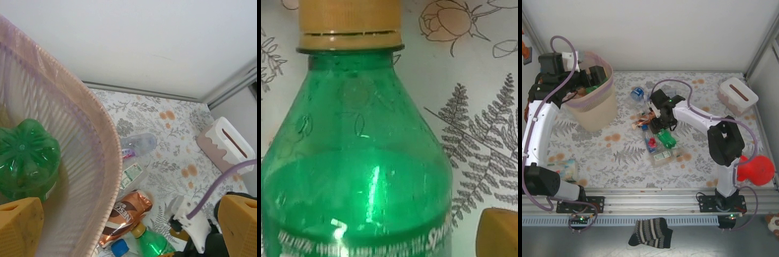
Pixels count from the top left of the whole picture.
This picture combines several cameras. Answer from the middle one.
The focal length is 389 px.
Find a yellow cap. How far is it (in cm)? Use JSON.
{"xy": [351, 15], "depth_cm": 10.3}
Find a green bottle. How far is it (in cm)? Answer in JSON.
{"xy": [356, 177], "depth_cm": 10.1}
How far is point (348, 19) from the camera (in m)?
0.10
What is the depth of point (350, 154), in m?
0.10
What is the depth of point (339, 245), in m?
0.10
